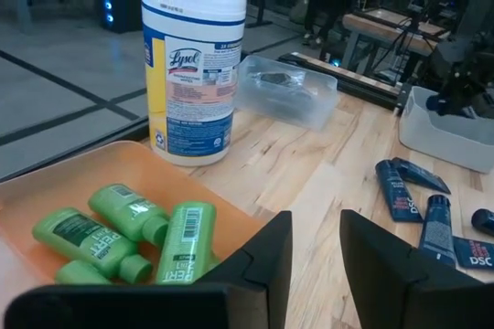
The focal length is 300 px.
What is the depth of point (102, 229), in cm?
25.1
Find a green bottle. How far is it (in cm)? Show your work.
Position in the image: (138, 218)
Opposite edges: (119, 231), (141, 196)
Apparent size = sqrt((141 - 119)**2 + (231 - 196)**2) = 41 px
Real size ~ 3.6 cm
Distance = focal length * real size / apparent size = 300 * 3.6 / 41 = 26.3 cm
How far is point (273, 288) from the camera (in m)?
0.061
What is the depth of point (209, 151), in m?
0.383
